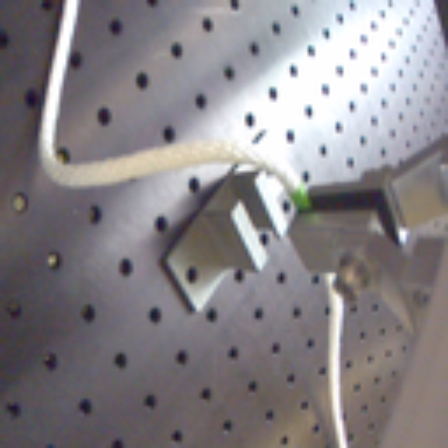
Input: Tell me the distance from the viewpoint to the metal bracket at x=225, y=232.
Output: 184 mm
